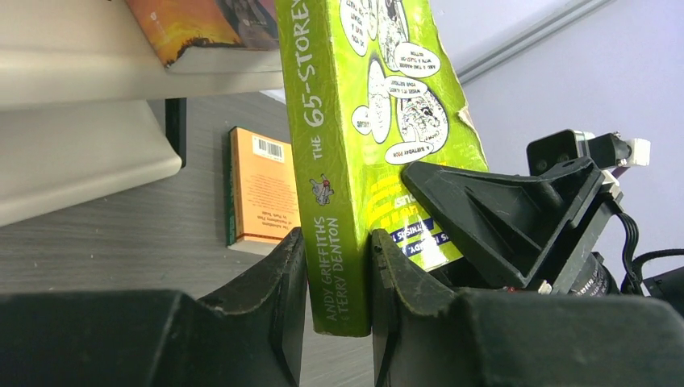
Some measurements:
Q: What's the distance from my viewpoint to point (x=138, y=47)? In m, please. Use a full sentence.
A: In camera coordinates, point (x=138, y=47) has a depth of 0.196 meters.
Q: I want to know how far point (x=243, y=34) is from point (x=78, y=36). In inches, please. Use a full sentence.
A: As the crow flies, point (x=243, y=34) to point (x=78, y=36) is 3.6 inches.
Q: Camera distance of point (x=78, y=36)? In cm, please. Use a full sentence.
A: Relative to the camera, point (x=78, y=36) sits at a depth of 17.1 centimeters.
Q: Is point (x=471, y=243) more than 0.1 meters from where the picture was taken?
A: Yep.
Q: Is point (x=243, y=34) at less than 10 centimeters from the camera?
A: Nope.
